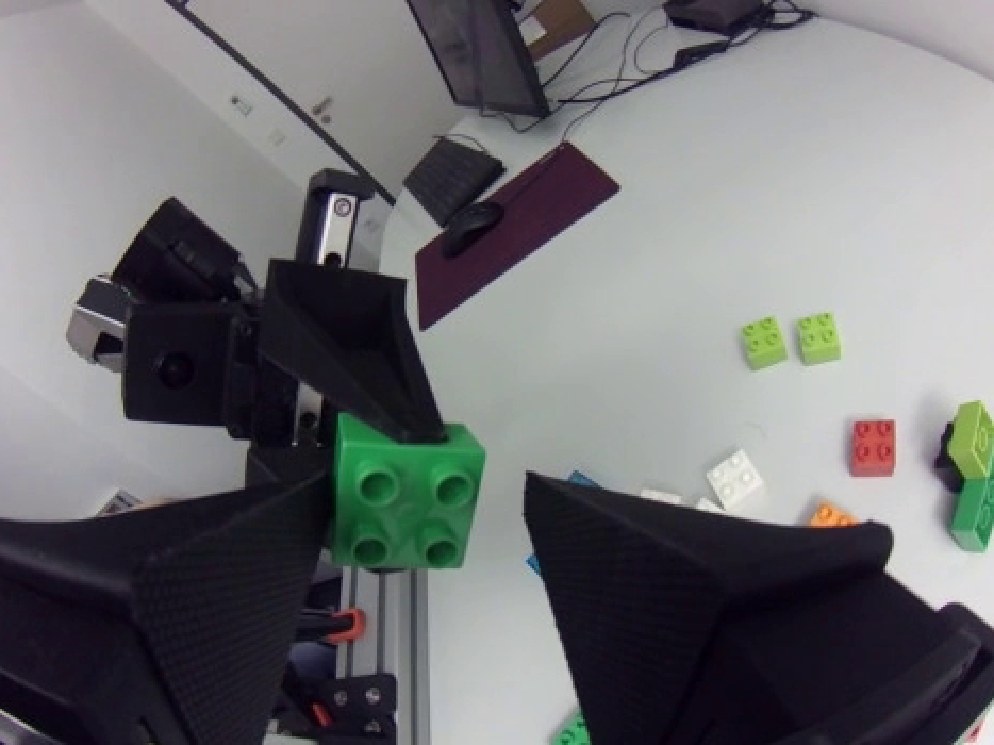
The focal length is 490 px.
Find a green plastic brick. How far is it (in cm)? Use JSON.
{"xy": [407, 486], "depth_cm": 9.8}
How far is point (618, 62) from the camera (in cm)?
83.4
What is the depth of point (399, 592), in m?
0.385
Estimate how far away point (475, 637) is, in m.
0.347
